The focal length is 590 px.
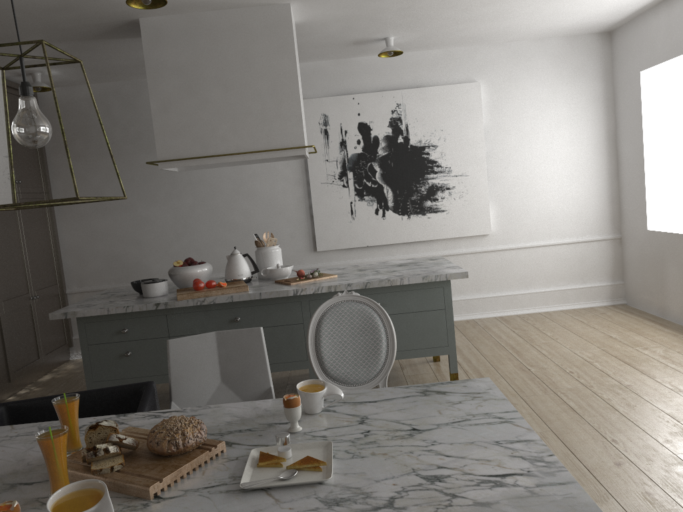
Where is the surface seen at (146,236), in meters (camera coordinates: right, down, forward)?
(-1.72, -0.17, 5.22)

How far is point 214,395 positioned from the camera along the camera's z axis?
228cm

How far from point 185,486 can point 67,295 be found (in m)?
4.41

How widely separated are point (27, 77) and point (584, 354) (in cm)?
461

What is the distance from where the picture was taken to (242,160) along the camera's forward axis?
359cm

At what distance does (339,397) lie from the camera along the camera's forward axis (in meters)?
1.88

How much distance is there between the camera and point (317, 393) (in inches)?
68.4

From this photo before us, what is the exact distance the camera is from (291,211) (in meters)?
5.21

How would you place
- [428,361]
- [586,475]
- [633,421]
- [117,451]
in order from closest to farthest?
1. [117,451]
2. [586,475]
3. [633,421]
4. [428,361]

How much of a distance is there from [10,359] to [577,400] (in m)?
3.83

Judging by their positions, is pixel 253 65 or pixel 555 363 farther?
pixel 555 363

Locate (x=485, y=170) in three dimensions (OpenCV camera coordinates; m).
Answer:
(1.25, -0.75, 5.15)

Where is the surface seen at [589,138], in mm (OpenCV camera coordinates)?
(2169, -1030, 5177)

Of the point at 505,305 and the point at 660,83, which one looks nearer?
the point at 660,83

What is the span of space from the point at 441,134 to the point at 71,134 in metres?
3.21

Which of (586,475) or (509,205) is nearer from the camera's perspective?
(586,475)

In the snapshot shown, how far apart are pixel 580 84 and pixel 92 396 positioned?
4650mm

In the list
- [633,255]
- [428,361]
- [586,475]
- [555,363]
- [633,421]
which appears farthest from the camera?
[633,255]

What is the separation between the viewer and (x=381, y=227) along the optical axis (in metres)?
5.19

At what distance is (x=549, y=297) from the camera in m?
5.30

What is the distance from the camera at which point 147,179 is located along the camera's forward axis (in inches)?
204

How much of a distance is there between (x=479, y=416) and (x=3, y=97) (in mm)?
1515

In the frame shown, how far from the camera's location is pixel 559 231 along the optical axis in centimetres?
526
